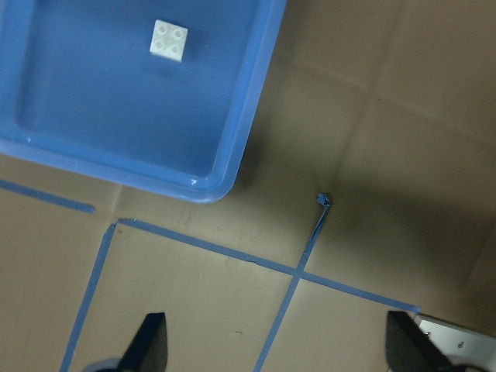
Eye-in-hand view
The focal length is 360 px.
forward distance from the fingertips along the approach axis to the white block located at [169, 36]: 0.234 m
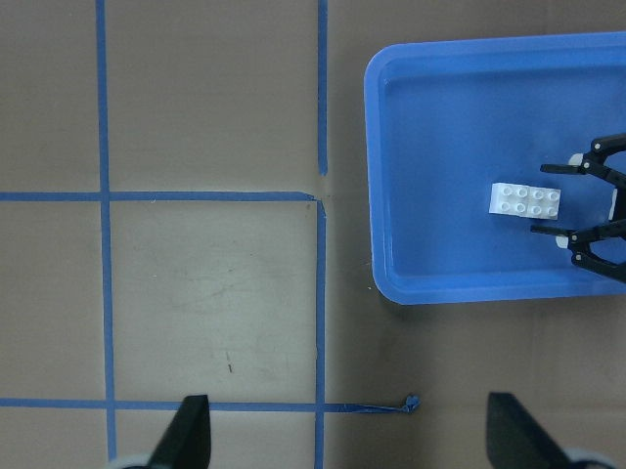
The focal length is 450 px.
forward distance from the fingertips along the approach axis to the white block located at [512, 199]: 0.322 m
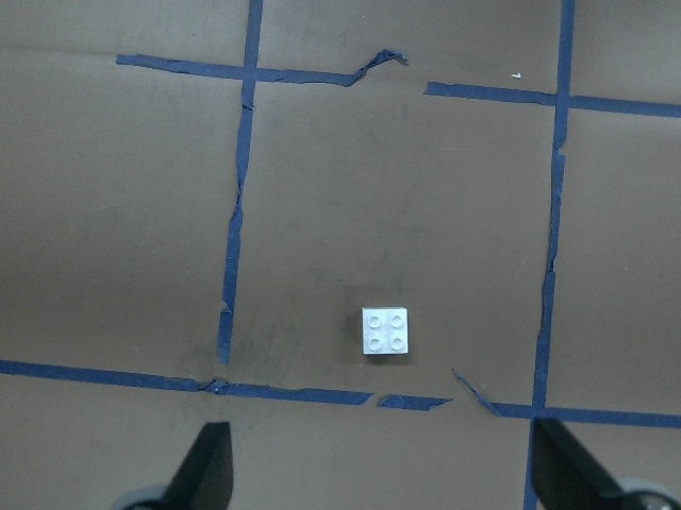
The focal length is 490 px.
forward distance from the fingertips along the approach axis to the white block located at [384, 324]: 0.189 m
